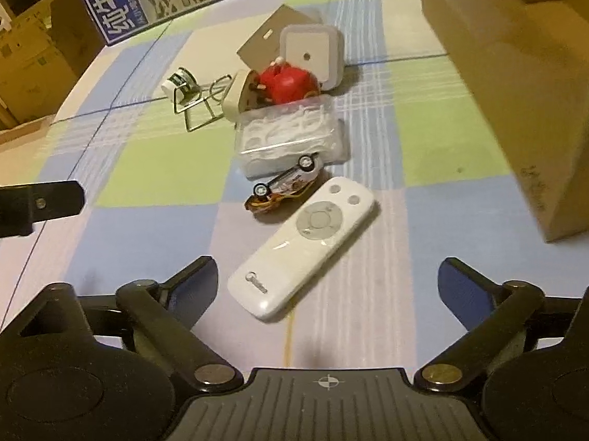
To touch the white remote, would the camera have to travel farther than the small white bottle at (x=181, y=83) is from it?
No
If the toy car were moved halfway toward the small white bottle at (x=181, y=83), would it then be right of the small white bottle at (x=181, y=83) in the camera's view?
Yes
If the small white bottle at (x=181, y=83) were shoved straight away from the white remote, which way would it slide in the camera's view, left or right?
Left
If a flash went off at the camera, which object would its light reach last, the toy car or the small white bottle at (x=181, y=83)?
The small white bottle
